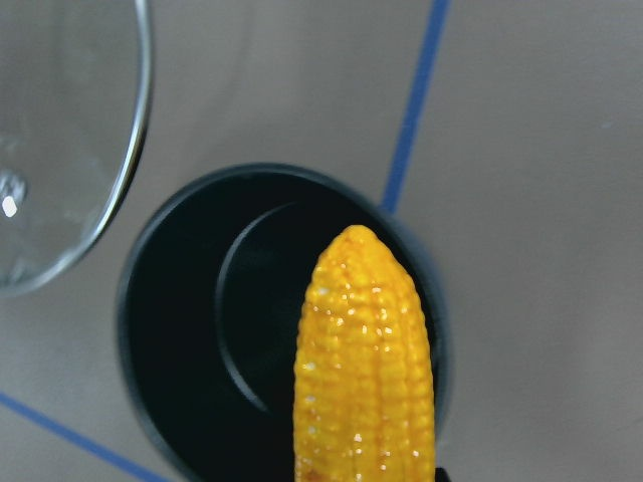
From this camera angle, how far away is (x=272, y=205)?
287 millimetres

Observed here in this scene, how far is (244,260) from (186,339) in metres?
0.060

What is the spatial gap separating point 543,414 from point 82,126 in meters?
0.386

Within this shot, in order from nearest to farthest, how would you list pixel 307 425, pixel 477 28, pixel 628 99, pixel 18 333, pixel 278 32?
pixel 307 425 → pixel 628 99 → pixel 477 28 → pixel 278 32 → pixel 18 333

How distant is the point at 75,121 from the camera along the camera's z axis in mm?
377

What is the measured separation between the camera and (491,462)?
0.267 metres

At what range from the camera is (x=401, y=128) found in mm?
286

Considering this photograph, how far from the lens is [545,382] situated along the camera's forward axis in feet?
0.845

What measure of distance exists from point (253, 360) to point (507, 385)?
15.5cm

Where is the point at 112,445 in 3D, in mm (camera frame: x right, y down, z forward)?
(-163, 161, 360)

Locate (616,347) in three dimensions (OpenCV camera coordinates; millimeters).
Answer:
(157, 58, 246)

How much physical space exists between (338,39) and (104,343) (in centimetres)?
28.5

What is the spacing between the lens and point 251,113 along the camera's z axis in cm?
32.2

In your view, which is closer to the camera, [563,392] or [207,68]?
[563,392]

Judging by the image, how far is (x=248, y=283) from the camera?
0.980 ft

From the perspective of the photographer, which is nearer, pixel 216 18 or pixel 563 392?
pixel 563 392

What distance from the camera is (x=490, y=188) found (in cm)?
26.8

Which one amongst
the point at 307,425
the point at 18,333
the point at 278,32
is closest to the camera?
the point at 307,425

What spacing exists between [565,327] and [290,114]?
0.694 ft

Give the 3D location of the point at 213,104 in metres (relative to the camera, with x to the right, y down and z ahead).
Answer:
(-0.078, -0.097, 0.333)

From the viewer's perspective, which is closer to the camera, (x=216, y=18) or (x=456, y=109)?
(x=456, y=109)

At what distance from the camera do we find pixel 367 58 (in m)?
0.295

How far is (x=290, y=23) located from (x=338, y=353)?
260 mm
